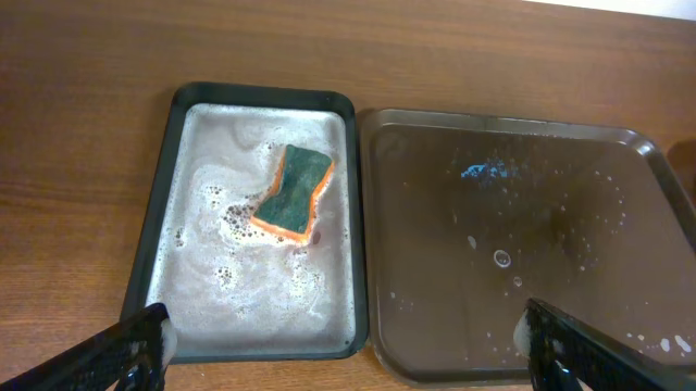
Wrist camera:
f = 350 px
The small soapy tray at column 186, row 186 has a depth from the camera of 33.7 cm.
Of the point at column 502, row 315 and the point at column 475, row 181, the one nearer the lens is the point at column 502, row 315.
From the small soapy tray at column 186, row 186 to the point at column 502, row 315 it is 32.8 cm.
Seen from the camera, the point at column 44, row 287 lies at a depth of 29.0 cm.
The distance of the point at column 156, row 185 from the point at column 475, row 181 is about 33.5 cm.
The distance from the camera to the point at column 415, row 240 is 36.1 cm.
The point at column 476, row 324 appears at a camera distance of 33.0 cm.
